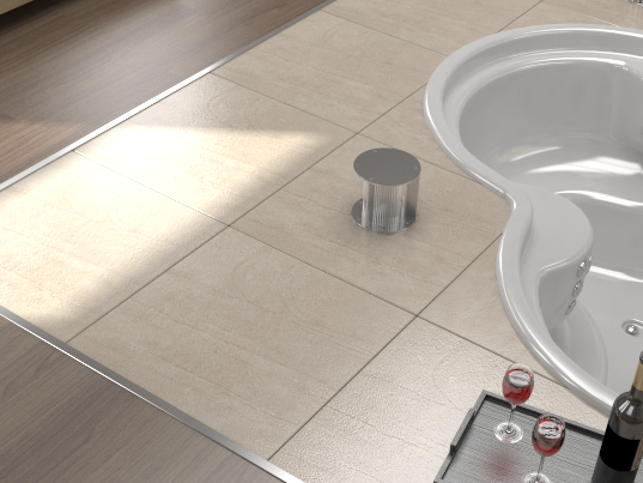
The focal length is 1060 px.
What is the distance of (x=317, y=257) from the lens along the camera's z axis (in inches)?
91.0

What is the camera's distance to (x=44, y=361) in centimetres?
204

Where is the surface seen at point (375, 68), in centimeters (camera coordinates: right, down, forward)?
(15, -48, 299)

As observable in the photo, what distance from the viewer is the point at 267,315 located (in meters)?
2.15

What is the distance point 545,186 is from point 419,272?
1.11 metres

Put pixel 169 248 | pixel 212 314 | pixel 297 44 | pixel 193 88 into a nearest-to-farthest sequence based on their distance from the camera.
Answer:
pixel 212 314, pixel 169 248, pixel 193 88, pixel 297 44

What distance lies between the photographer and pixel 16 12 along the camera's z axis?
3200 millimetres

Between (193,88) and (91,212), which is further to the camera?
(193,88)

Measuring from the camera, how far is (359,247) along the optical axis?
7.68 feet

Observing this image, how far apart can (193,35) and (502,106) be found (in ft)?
3.03

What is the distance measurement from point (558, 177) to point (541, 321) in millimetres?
1147

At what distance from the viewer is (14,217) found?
2.40 m

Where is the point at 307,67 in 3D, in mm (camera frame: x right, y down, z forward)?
(-38, -476, 2983)

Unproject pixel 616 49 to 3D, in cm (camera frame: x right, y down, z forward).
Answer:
(88, -57, 320)

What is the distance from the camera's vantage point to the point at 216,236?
7.75 feet

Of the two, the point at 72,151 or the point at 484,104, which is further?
the point at 484,104

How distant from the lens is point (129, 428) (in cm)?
190

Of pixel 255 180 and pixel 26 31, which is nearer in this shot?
pixel 255 180

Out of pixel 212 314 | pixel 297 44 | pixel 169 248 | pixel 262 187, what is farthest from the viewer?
pixel 297 44

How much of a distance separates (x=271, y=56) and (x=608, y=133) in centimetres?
108

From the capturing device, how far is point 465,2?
11.0 ft

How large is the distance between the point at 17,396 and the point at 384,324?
0.72m

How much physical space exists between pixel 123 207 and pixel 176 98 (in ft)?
1.63
